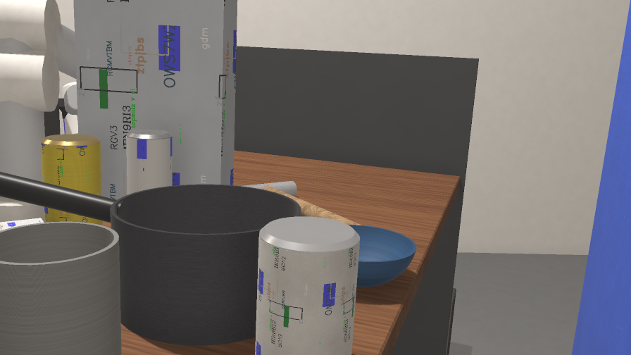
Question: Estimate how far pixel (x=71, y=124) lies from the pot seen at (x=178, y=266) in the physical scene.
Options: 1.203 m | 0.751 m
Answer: 0.751 m

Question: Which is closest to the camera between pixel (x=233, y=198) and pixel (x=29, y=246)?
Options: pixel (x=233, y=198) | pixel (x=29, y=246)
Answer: pixel (x=29, y=246)

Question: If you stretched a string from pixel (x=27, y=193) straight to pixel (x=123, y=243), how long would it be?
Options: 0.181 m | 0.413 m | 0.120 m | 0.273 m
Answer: 0.120 m

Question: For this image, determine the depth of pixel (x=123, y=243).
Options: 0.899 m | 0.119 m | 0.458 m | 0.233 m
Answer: 0.458 m

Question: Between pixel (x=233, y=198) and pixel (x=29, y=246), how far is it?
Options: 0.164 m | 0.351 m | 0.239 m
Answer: 0.239 m

